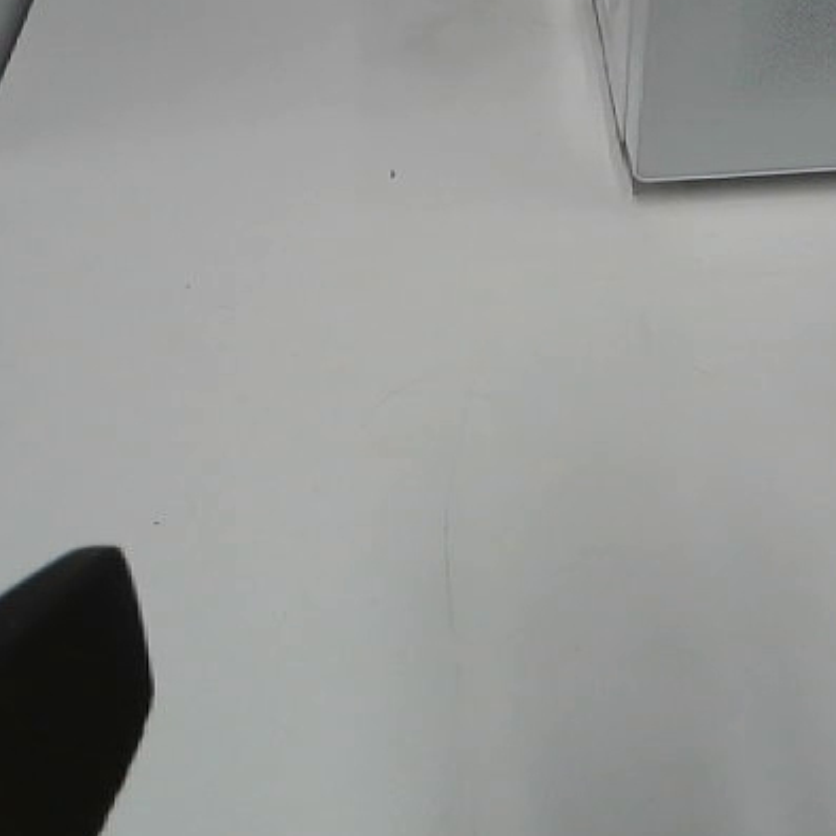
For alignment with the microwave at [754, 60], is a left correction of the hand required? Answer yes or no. no
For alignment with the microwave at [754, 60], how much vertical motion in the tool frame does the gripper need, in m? Moving 0.052 m up aligns it.
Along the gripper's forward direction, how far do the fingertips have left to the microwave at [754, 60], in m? 0.396 m or so.
